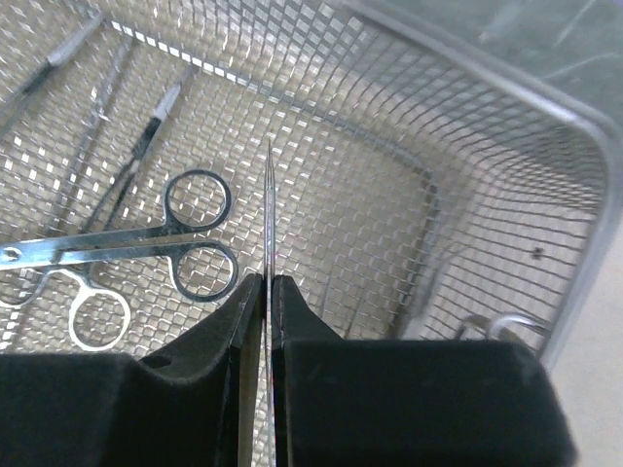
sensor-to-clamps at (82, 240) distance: 17 centimetres
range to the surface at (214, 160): 18 centimetres
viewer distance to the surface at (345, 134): 19 centimetres
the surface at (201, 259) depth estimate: 18 centimetres
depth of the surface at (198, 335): 9 centimetres
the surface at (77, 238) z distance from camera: 17 centimetres
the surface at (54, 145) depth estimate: 17 centimetres
